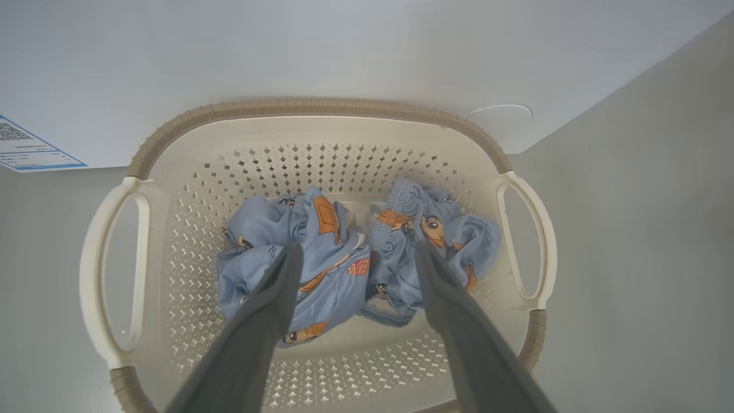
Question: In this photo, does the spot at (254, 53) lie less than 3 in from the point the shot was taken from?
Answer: No

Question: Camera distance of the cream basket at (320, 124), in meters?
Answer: 0.226 m

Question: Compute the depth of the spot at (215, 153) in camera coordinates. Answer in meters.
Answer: 0.216 m

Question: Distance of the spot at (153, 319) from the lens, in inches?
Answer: 6.9 in

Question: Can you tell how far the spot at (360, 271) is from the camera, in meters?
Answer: 0.237 m

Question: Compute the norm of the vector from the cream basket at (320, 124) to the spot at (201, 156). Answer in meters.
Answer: 0.093 m

